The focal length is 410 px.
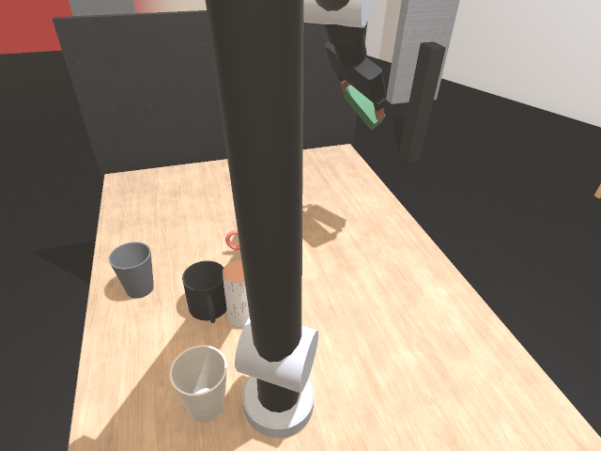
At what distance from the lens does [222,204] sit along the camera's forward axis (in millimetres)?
1125

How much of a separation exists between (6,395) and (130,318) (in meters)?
0.891

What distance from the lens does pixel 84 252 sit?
1.875 meters

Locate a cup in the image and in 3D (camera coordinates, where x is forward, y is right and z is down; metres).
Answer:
(200, 378), at (0.681, -0.166, 0.253)

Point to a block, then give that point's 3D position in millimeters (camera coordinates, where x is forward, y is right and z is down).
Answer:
(362,106), at (831, 123, -237)

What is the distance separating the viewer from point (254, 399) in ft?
2.134

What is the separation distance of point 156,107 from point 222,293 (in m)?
0.645

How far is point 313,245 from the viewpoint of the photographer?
1000 mm

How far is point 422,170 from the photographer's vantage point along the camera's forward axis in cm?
253.8

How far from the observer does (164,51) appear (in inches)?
42.52

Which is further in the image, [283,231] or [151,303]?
[151,303]

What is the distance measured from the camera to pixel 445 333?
0.809 m

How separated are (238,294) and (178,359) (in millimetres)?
156

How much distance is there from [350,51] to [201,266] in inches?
19.18

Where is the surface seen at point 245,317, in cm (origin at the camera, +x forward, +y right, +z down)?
(78.1, -10.4, 17.4)

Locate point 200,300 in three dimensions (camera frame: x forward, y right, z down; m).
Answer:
(0.776, -0.189, 0.141)

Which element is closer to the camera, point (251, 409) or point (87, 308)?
point (251, 409)

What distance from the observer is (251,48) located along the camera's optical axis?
274 mm

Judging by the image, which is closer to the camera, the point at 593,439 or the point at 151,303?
the point at 593,439

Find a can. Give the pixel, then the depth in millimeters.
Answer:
[236, 294], 739 millimeters
